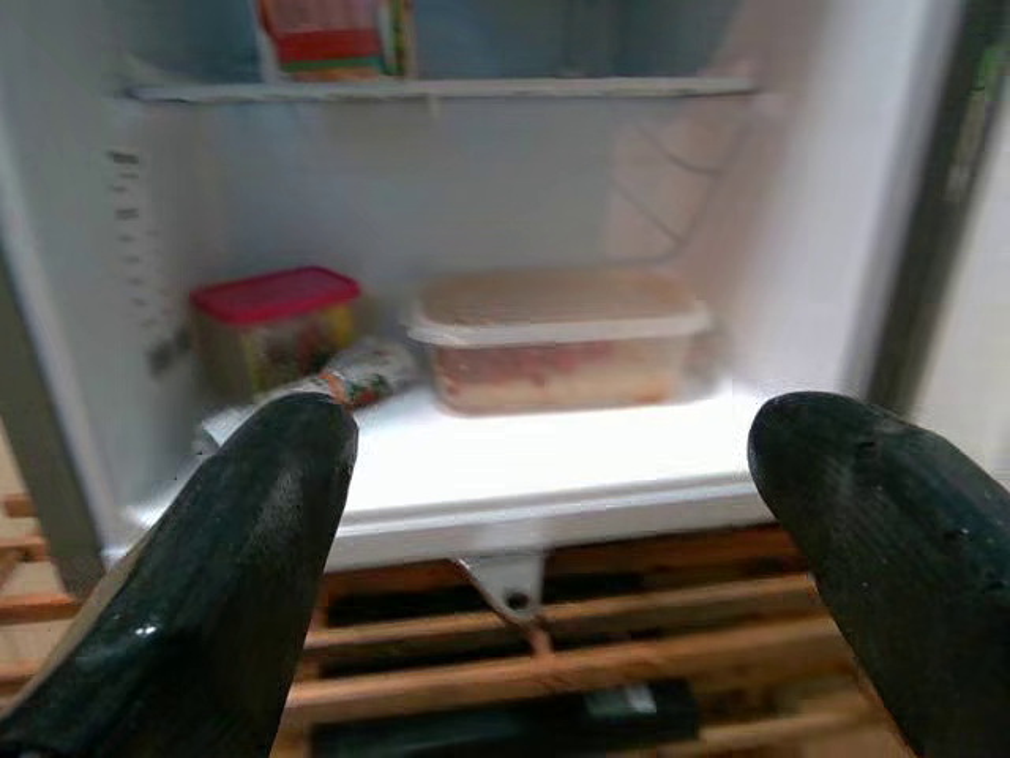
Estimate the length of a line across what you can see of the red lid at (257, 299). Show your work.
Actual size ≈ 9.5 cm
Edges: (204, 310), (354, 280)
Apparent size = √((354 - 204)² + (310 - 280)²) = 153 px
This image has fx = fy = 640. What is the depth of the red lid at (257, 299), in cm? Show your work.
Depth = focal length · actual size / apparent size = 640 · 9.5 / 153 = 39.7 cm
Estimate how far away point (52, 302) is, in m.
0.247
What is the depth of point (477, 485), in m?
0.328
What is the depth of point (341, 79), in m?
0.323
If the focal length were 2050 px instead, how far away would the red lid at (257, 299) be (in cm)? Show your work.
Depth = focal length · actual size / apparent size = 2050 · 9.5 / 153 = 127.3 cm
